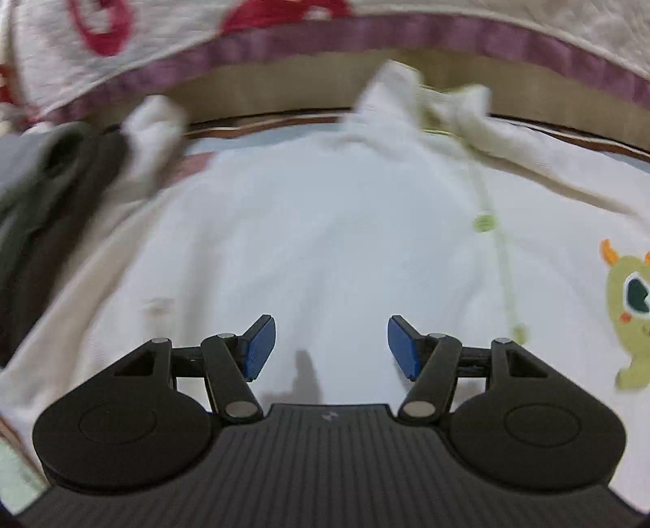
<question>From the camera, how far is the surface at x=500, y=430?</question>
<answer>The distance between the lens and the surface at x=500, y=430 is 4.9cm.</answer>
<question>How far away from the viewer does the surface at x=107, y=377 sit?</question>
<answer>The surface at x=107, y=377 sits 6.1cm from the camera.</answer>
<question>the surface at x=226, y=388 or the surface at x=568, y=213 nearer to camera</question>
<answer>Checking the surface at x=226, y=388 against the surface at x=568, y=213, the one with less depth is the surface at x=226, y=388.</answer>
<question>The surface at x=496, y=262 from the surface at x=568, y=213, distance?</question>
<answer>From the surface at x=496, y=262 to the surface at x=568, y=213 it is 11.5cm.</answer>
